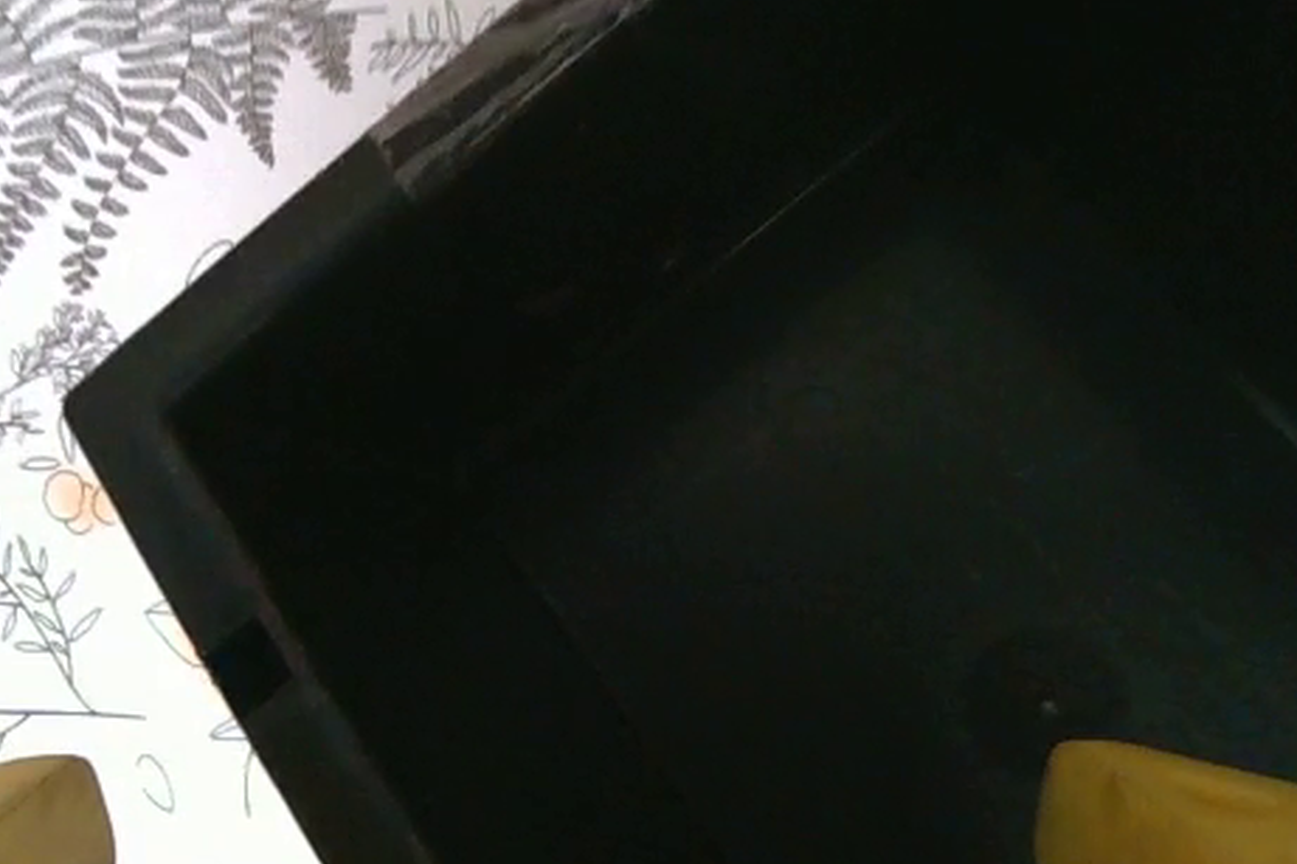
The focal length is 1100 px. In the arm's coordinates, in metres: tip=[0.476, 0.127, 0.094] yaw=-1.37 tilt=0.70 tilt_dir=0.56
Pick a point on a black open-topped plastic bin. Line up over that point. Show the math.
Black open-topped plastic bin: pixel (918, 412)
Where the gripper would land: (708, 719)
Gap right in the image ≈ 0.033 m
Gap up in the image ≈ 0.044 m
Image right, in the arm's axes = (cos(yaw), sin(yaw)) = (cos(-1.37), sin(-1.37)) = (0.199, -0.980)
Image up, in the arm's axes = (-sin(yaw), cos(yaw)) = (0.980, 0.199)
Move = gap right * image right + gap up * image up = 0.033 * (0.199, -0.980) + 0.044 * (0.980, 0.199) = (0.050, -0.024) m
Goal = tip + move = (0.476, 0.127) + (0.050, -0.024) = (0.526, 0.103) m
Distance to move = sqrt(0.050^2 + (-0.024)^2) = 0.055 m
Lined up to begin with (within 0.02 m)? 0.055 >= 0.02, so no
